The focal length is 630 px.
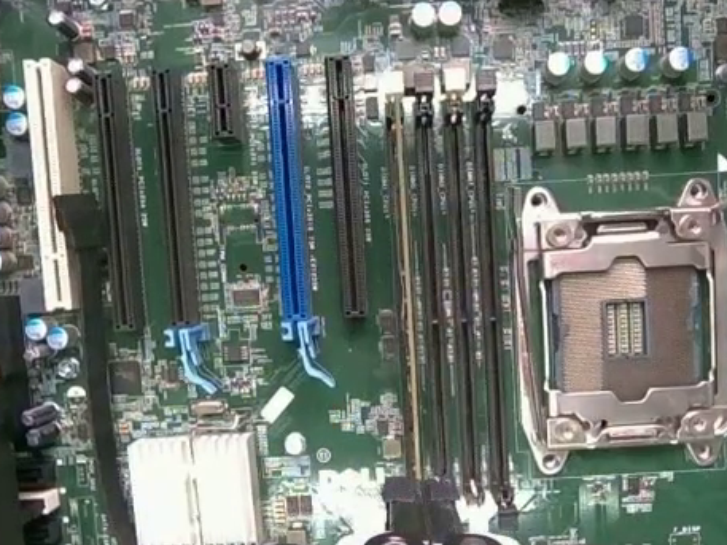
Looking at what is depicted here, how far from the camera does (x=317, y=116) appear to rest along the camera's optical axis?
0.23 meters

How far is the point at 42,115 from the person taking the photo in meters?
0.22

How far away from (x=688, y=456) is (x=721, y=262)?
7.1cm

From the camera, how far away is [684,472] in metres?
0.22

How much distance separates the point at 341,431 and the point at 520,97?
0.14m

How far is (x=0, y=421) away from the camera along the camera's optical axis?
0.22 metres

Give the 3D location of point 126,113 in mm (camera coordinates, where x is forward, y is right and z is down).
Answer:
(231, -85, -57)

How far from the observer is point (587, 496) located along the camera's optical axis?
8.78 inches

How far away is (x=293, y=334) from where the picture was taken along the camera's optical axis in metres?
0.22

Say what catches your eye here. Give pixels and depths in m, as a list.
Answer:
- socket (627,328): 0.220 m
- thin green memory stick (406,288): 0.225 m

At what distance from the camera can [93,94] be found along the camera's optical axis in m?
0.22

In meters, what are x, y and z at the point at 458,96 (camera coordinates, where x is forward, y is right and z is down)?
(0.208, 0.032, -0.058)

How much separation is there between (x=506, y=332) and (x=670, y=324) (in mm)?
58

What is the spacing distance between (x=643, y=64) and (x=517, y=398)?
0.12 metres

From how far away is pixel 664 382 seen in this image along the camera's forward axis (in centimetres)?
21.9
